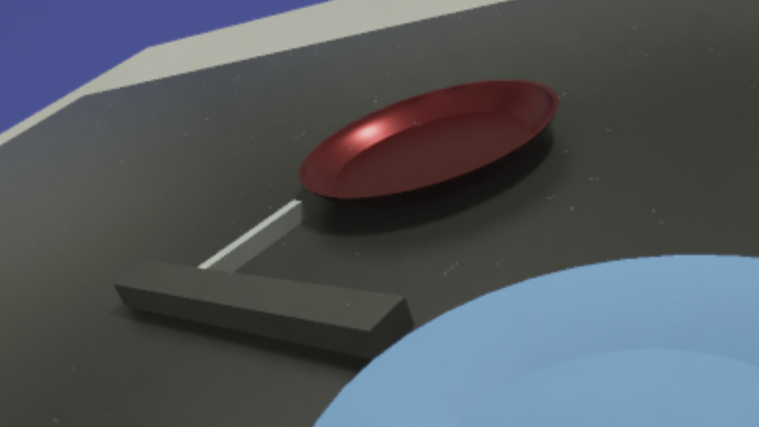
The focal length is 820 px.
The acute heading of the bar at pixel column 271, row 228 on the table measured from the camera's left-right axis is 48°.
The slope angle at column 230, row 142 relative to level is 0°.
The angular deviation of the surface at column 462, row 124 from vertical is 90°.
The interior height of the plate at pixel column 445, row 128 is 0.017 m.
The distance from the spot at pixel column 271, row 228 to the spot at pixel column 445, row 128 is 0.167 m.
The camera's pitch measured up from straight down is 66°.
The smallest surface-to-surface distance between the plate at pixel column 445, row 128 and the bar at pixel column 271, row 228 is 0.009 m.
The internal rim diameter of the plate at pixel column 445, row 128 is 0.182 m.
